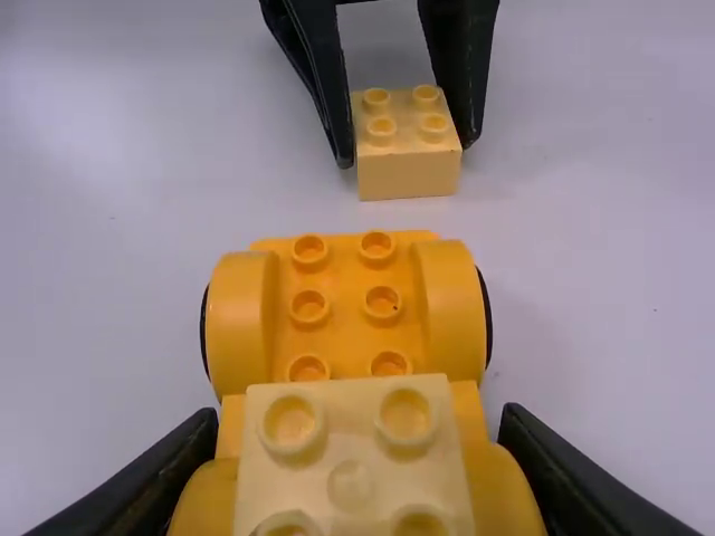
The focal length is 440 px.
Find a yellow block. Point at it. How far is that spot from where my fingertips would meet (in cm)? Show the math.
Where the fingertips would meet: pixel (362, 433), depth: about 9.5 cm
Yellow block: pixel (304, 307), depth: about 9.8 cm
Ahead = object depth - fingertip depth = 9.8 - 9.5 = 0.3 cm
Right of the fingertips: about -1.3 cm
Down from the fingertips: about -2.7 cm
Distance = sqrt(ahead^2 + right^2 + down^2) = sqrt(0.3^2 + (-1.3)^2 + (-2.7)^2) = 3.0 cm
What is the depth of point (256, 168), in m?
0.16
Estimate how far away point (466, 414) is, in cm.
8.2
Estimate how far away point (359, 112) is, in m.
0.14
